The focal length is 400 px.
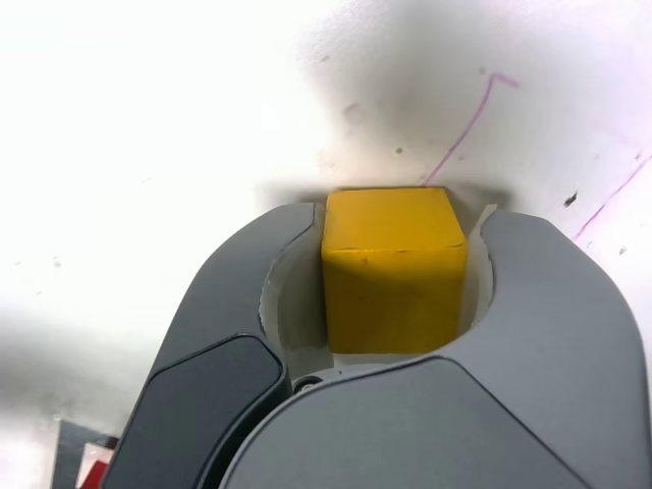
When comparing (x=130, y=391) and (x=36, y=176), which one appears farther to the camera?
(x=130, y=391)

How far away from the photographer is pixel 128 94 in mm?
139

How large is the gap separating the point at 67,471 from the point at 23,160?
0.247m

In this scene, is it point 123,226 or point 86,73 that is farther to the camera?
point 123,226

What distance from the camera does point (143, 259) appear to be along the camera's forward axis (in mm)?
177

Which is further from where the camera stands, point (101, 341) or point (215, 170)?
point (101, 341)

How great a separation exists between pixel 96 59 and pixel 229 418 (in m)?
0.131

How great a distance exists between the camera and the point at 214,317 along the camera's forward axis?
81 millimetres

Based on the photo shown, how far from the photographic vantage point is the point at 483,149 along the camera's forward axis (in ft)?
0.453

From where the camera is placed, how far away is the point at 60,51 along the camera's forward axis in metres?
0.133

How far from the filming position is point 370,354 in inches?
4.82

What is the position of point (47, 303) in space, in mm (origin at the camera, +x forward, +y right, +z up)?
(197, -138, -29)

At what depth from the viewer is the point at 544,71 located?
124mm

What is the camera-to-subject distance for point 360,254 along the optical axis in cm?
10.5

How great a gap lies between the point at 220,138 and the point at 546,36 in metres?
0.110

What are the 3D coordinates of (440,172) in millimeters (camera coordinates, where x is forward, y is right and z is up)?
(144, 43, 26)

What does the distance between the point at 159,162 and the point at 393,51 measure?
94 millimetres

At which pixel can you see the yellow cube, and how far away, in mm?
(393, 271), 106 mm
